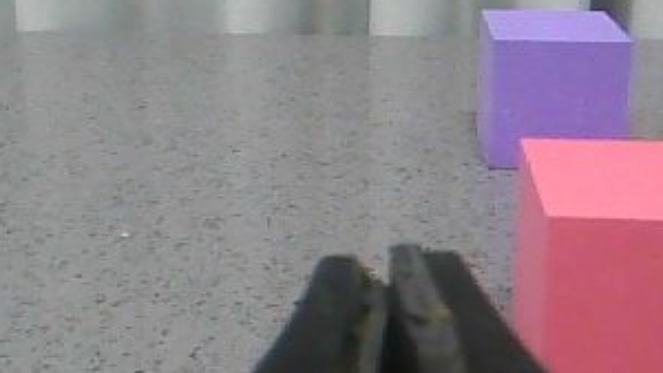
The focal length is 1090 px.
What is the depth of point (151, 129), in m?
0.525
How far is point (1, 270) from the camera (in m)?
0.382
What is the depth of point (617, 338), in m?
0.298
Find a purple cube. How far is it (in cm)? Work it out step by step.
Pixel: (555, 67)
Endpoints: (480, 88), (628, 88)
Size in pixels = 628 − 480 = 148 px
True size ≈ 6.4 cm
Distance = focal length × true size / size in pixels = 1090 × 6.4 / 148 = 47.1 cm
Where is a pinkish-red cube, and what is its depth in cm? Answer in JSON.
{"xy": [644, 239], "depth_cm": 28.9}
